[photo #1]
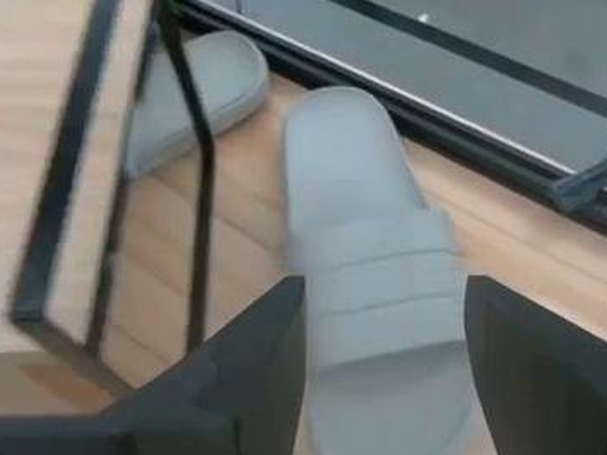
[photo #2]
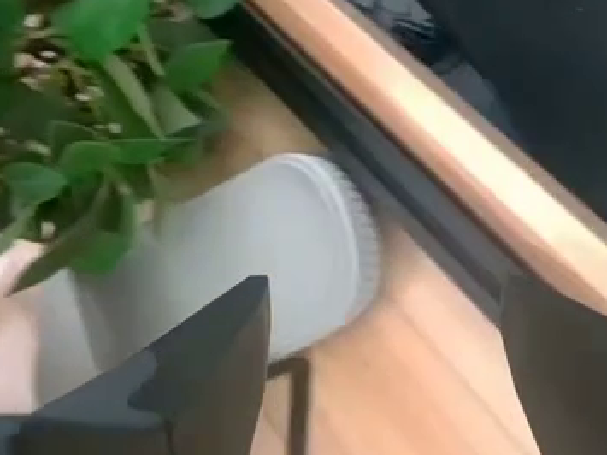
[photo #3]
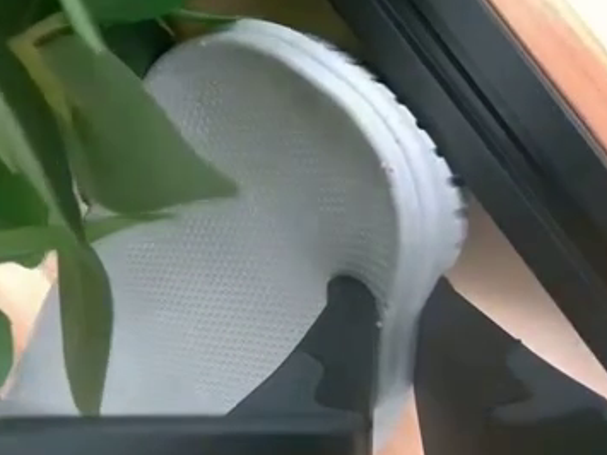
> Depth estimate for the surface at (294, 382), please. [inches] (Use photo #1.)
Around 3.5in.
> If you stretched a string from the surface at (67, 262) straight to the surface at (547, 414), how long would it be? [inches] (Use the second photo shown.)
Close to 7.8in.
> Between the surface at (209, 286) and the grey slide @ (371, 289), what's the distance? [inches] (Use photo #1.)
Just about 4.8in.
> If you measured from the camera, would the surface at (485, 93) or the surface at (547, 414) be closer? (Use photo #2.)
That would be the surface at (547, 414).
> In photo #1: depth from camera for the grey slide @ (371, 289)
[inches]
Depth: 10.9in.
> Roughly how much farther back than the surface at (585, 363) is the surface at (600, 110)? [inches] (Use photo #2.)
Estimated 16.3in.
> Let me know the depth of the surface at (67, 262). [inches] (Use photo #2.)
The camera is 9.1in from the surface at (67, 262).
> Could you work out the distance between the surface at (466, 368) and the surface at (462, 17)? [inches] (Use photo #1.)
About 65.8in apart.
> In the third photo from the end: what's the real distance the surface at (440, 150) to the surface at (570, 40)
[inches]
Estimated: 61.2in.
